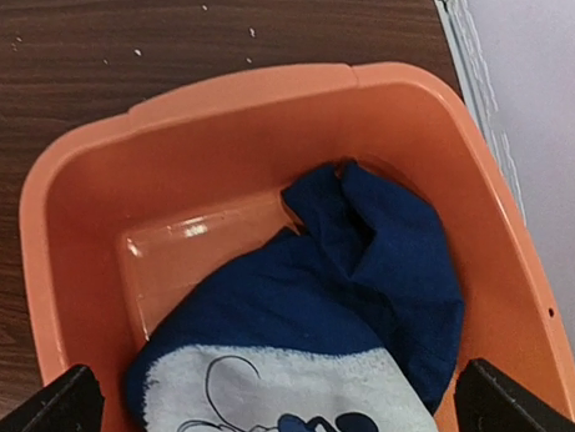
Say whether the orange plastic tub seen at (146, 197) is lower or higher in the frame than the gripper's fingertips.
higher
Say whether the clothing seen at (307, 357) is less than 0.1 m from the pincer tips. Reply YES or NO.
NO
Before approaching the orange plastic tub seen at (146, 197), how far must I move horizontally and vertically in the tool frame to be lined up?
0.088 m left; 0.044 m down
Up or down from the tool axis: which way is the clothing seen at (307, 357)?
down
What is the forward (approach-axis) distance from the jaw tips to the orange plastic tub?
0.184 m
